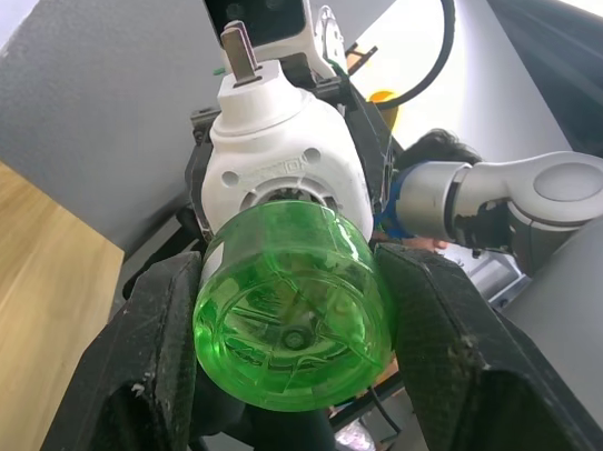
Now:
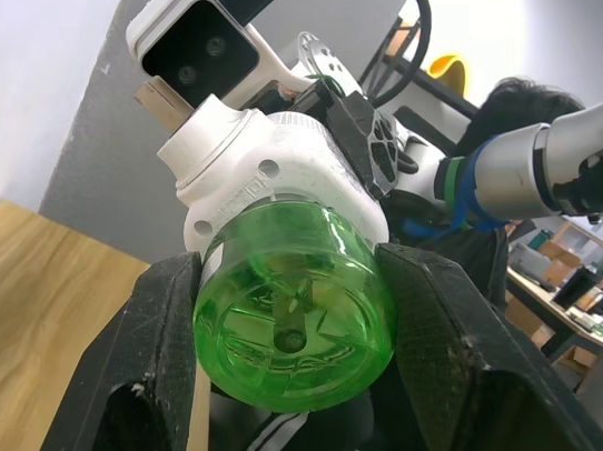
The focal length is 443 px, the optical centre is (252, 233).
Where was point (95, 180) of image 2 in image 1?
[20, 106]
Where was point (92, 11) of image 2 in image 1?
out of view
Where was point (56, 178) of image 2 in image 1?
out of view
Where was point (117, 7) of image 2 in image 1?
out of view
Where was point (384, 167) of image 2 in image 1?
moved
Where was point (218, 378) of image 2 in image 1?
on the gripper
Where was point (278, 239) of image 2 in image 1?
moved
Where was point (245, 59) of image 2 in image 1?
moved
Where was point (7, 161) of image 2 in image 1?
out of view
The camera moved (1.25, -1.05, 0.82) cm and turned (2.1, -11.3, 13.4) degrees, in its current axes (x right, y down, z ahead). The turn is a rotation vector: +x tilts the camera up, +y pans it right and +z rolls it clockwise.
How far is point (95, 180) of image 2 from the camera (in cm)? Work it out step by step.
Match in image 1: (20, 106)
Lens distortion: small
Corrected for the turn = (20, 106) rotated by (-2.1, 11.3, -13.4) degrees = (104, 175)
Disparity in x = 104 - 95 = 9 px, too small to triangulate
Estimated depth ≈ 74.4 cm
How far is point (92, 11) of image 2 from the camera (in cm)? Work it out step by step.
Match in image 1: out of view, so can't triangulate
Estimated depth ≈ 52.0 cm
